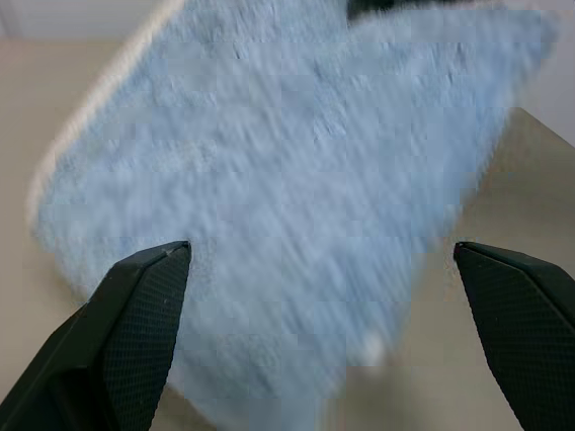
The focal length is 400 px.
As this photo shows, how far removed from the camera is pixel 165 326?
0.09 metres

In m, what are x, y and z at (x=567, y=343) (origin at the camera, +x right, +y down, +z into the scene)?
(0.047, 0.021, 0.066)

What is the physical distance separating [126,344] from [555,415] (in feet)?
0.24

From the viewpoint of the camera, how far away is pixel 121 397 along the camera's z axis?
65 mm

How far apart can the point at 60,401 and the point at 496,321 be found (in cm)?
8.5

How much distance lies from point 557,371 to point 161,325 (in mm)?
75

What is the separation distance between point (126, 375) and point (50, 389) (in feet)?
0.04

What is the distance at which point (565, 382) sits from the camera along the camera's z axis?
0.07m

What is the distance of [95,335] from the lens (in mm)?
62

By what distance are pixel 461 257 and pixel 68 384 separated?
92 mm

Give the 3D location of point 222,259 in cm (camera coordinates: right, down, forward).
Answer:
(-1.9, 1.3, 11.4)

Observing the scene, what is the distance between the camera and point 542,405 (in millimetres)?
71

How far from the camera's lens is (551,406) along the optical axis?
6.9 cm

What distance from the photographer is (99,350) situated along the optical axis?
0.196 ft

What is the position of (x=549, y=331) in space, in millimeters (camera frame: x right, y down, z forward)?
(47, 21, 70)

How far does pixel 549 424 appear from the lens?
0.07 meters

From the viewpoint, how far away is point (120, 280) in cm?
7.4

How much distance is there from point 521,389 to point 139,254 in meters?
0.08
